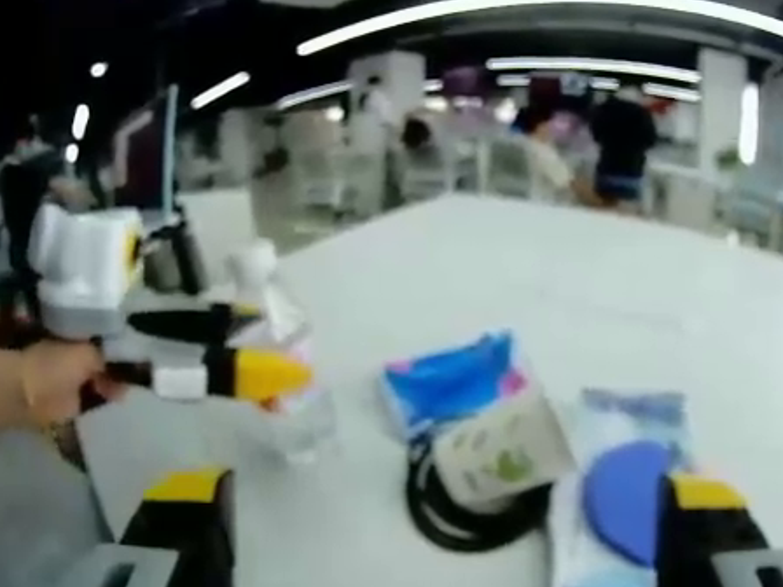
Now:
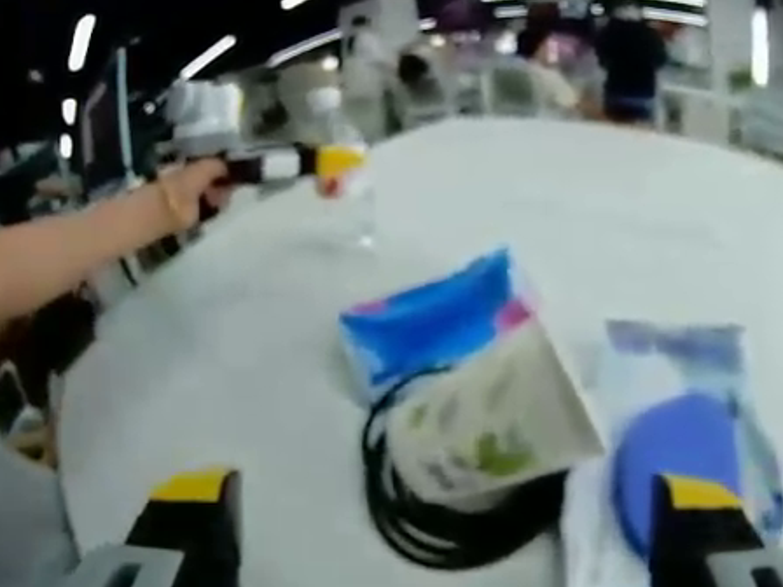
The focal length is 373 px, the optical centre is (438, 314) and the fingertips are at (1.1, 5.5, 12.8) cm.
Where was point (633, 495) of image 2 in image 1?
[598, 506]
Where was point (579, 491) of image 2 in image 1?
[560, 497]
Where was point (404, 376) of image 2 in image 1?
[434, 420]
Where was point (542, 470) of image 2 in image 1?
[537, 481]
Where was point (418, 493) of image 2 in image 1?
[455, 498]
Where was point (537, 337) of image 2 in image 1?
[537, 394]
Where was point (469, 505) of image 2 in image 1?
[487, 508]
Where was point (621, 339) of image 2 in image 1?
[591, 401]
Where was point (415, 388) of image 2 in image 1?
[447, 427]
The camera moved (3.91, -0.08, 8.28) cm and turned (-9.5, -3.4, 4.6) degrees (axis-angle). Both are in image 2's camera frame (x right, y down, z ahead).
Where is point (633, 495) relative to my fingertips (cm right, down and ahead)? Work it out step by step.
Match in image 1: (598, 506)
Lens distortion: too large to triangulate
Depth by eye ≈ 14.0 cm
Right of the camera ≈ 9.0 cm
Down from the camera ≈ 8.4 cm
Offset = (right, down, depth) − fingertips = (9.0, 8.4, 14.0) − (1.1, 5.5, 12.8) = (7.9, 2.9, 1.2) cm
Between the fingers? no
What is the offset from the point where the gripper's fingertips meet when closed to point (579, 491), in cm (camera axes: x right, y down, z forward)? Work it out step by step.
Match in image 1: (560, 497)
Lens distortion: too large to triangulate
Depth by eye ≈ 14.7 cm
Right of the camera ≈ 6.4 cm
Down from the camera ≈ 8.1 cm
Offset = (right, down, depth) − fingertips = (6.4, 8.1, 14.7) − (1.1, 5.5, 12.8) = (5.3, 2.6, 1.9) cm
Between the fingers? no
